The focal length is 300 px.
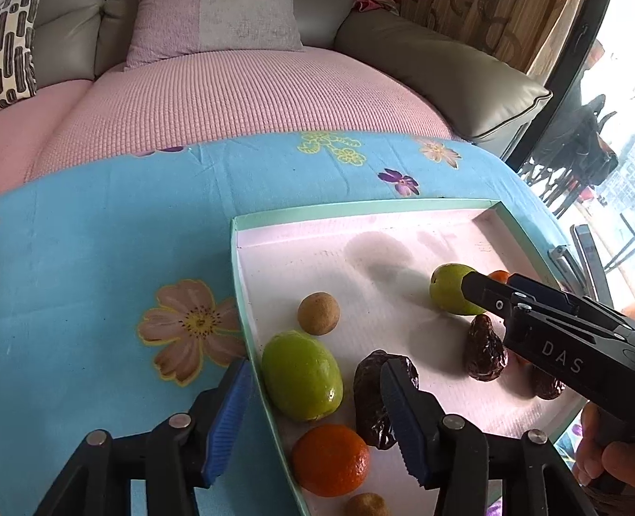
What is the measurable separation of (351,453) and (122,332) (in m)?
0.16

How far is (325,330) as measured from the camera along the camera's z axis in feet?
0.57

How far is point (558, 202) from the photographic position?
1.07m

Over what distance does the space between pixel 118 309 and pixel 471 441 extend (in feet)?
0.68

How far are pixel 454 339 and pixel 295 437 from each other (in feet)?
0.45

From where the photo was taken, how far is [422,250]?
9.96 inches

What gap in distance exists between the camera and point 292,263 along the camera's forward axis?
0.709ft

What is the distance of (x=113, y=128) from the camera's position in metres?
0.30

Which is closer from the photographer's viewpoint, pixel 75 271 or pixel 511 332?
pixel 511 332

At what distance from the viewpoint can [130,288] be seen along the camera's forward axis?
0.18 m

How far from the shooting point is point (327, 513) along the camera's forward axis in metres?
0.12

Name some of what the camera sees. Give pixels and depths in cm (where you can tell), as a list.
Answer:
- rough tan round fruit (318, 313): 17.2 cm
- shallow cardboard tray (255, 356)

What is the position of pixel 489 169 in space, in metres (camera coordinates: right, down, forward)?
(0.276, -0.149, 0.410)

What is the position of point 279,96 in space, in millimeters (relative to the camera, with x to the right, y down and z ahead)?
(-55, -243, 396)

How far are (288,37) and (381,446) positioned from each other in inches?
29.81

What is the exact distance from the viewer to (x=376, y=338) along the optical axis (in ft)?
0.63

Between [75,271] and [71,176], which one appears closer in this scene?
[75,271]

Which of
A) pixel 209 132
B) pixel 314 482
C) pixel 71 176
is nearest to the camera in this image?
pixel 314 482
